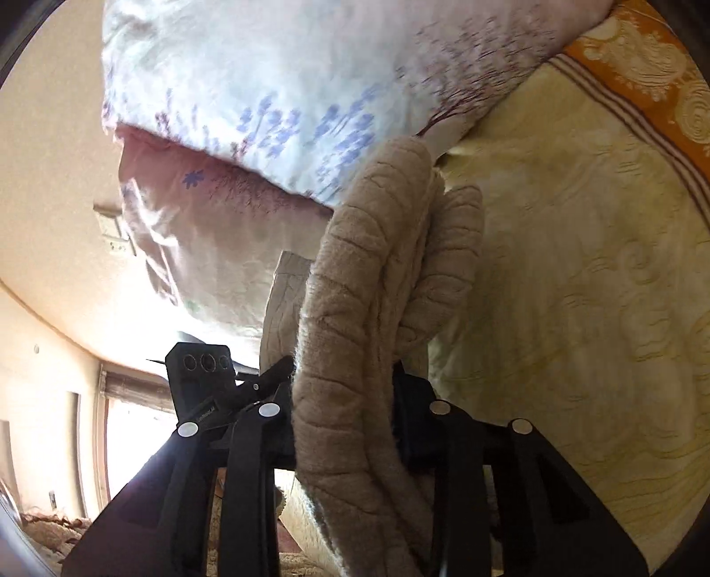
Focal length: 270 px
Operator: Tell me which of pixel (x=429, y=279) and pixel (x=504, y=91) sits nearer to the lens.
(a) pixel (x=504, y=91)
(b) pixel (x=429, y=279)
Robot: (b) pixel (x=429, y=279)
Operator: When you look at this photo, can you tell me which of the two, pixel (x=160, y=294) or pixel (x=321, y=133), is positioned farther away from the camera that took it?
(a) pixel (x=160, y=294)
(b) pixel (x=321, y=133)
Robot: (a) pixel (x=160, y=294)
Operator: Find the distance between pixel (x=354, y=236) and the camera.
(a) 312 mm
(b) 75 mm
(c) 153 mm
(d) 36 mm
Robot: (b) 75 mm
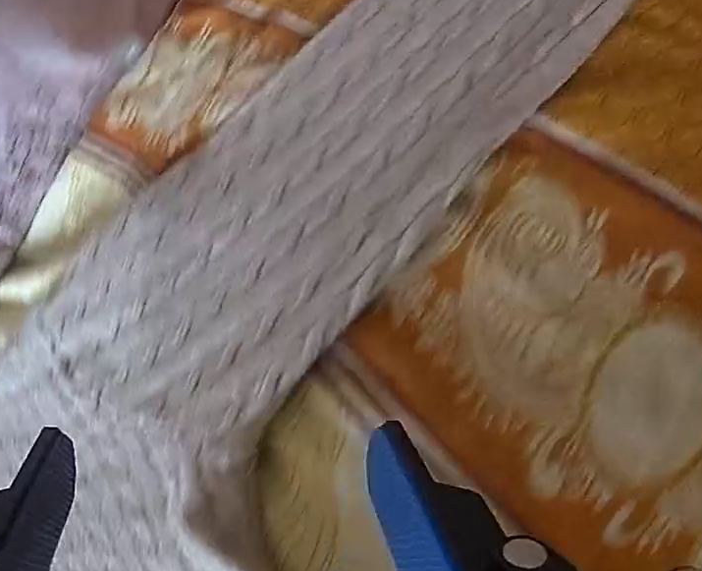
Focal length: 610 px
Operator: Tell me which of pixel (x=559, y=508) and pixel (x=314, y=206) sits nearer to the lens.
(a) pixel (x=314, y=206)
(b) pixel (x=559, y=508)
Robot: (b) pixel (x=559, y=508)
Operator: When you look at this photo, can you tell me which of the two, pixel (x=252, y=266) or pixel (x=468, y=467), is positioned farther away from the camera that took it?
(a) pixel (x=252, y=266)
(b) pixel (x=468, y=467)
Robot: (a) pixel (x=252, y=266)
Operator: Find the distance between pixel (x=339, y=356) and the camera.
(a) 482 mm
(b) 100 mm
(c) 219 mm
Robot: (c) 219 mm
